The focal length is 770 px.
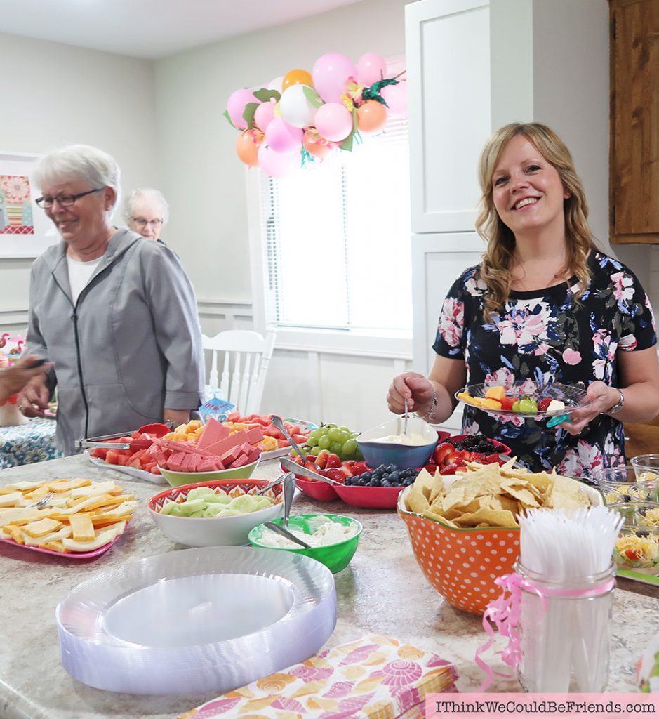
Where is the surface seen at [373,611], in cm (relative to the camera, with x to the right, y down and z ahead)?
(6, 34, 104)

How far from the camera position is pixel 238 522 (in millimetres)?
1219

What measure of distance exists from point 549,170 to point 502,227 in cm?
19

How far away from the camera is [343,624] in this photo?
100 centimetres

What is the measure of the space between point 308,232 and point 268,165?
83 cm

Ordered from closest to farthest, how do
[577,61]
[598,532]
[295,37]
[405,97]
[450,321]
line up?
1. [598,532]
2. [450,321]
3. [577,61]
4. [405,97]
5. [295,37]

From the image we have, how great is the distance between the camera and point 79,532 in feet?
4.23

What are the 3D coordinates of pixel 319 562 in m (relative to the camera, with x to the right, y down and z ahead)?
(-0.01, 0.29, 1.09)

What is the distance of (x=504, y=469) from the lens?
1040 mm

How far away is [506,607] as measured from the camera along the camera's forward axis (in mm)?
779

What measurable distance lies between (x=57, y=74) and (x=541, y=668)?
5286mm

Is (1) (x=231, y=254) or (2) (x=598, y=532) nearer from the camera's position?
(2) (x=598, y=532)

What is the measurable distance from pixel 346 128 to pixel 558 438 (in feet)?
7.96

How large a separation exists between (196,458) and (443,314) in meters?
0.80

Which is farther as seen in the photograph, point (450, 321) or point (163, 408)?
point (163, 408)

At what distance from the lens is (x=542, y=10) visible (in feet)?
9.29

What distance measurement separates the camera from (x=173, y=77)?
18.2 feet

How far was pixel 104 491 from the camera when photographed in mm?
1466

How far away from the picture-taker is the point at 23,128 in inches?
197

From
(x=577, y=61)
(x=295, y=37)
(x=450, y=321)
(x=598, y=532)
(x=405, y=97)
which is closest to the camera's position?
(x=598, y=532)

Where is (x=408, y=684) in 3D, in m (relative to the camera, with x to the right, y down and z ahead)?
(0.08, 0.34, 0.80)

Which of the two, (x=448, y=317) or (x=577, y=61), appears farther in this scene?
(x=577, y=61)

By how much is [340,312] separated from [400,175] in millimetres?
970
